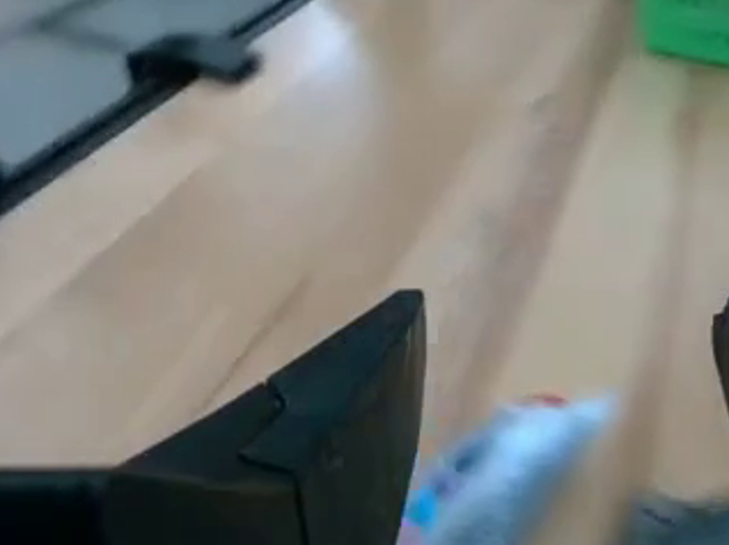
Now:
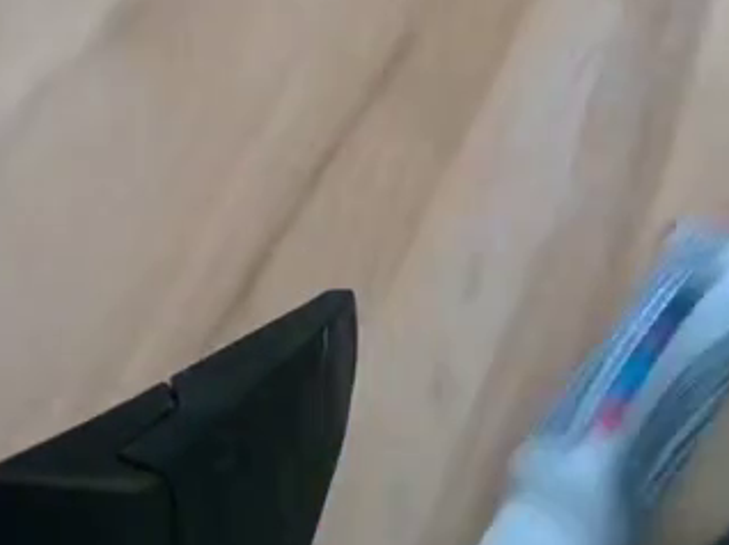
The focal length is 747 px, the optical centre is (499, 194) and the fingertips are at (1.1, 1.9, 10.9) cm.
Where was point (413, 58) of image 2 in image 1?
[305, 297]
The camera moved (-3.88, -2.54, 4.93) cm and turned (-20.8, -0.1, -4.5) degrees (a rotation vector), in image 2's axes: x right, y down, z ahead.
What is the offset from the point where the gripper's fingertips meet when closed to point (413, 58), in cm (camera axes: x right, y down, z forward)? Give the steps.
Same point in image 1: (305, 297)
Lens distortion: small
Corrected for the turn = (305, 297) rotated by (20.8, 0.1, 4.5) degrees = (306, 6)
Shift in x = 306 - 413 = -107 px
Pixels from centre = 306 - 499 = -193 px
Depth = (focal length · move right - pixels from centre · move ahead) / shift = (747 · (-3.88) - (-193) · 4.93) / (-107) = (-2898.36 - (-951.49)) / (-107) = -1946.87 / (-107) = 18.2 cm
Right of the camera = (x - centre x) · depth / focal length = (413 - 499) · 18.2 / 747 = -2.1 cm
Down from the camera = (y - centre y) · depth / focal length = (58 - 194) · 18.2 / 747 = -3.3 cm
Offset = (right, down, depth) - fingertips = (-2.1, -3.3, 18.2) - (1.1, 1.9, 10.9) = (-3.2, -5.2, 7.3) cm
Would the fingertips close on that exact spot? no
